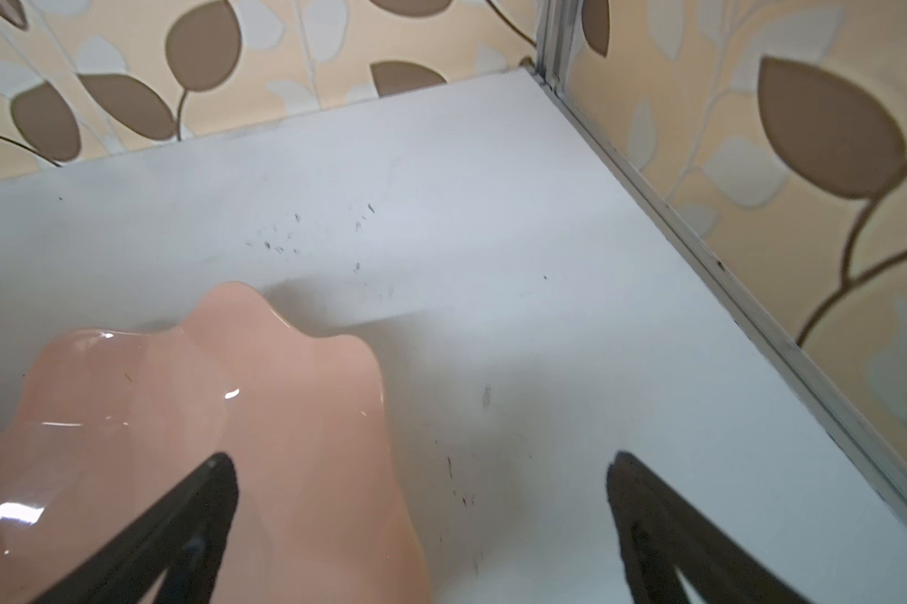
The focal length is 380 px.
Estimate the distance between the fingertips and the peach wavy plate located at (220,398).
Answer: 20.1 cm
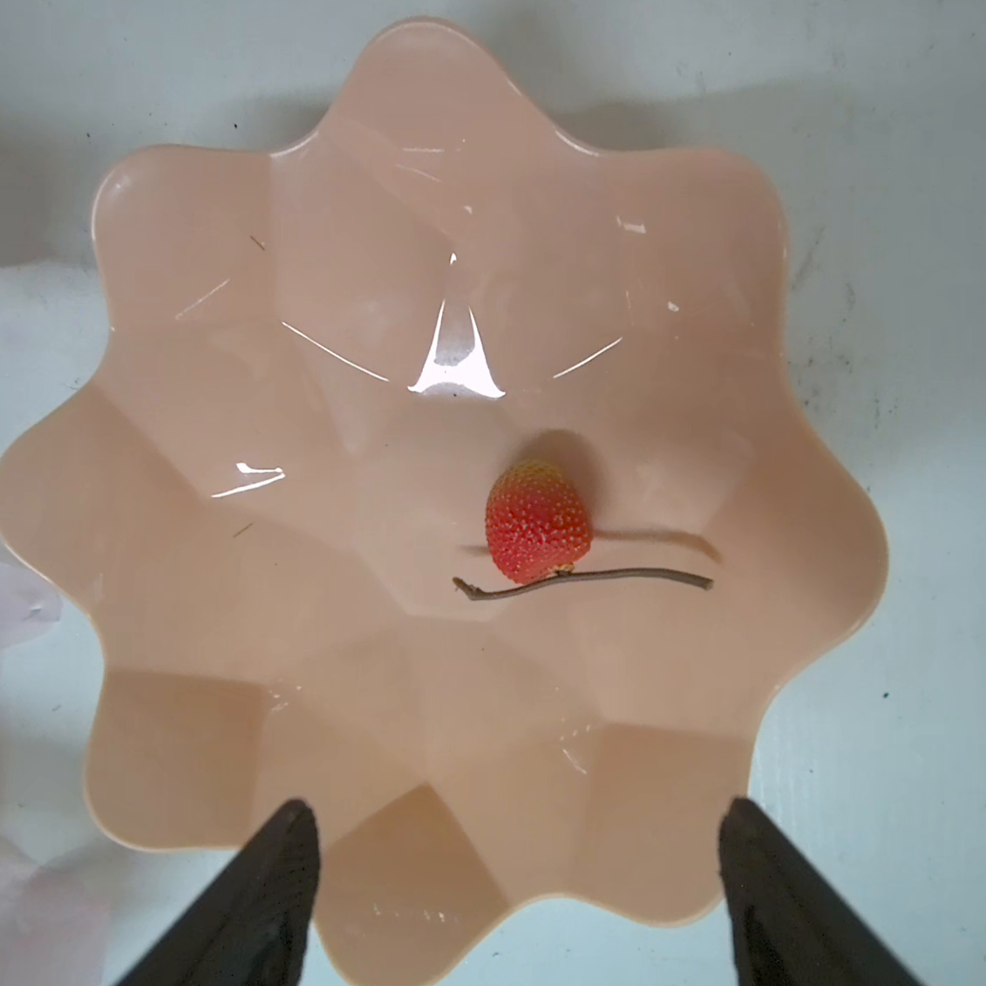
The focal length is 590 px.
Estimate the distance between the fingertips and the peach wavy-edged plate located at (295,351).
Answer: 18.3 cm
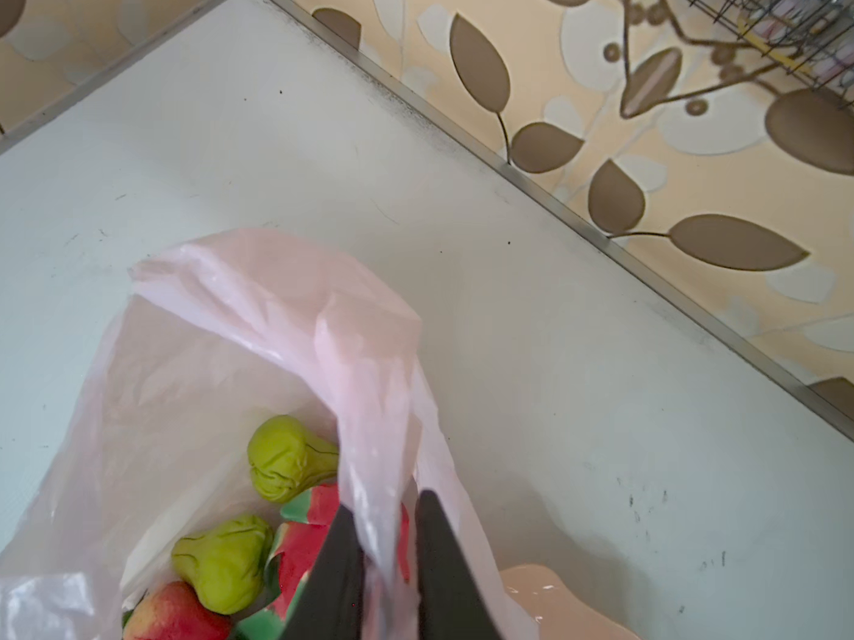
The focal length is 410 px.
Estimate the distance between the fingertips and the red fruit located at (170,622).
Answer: 32.9 cm
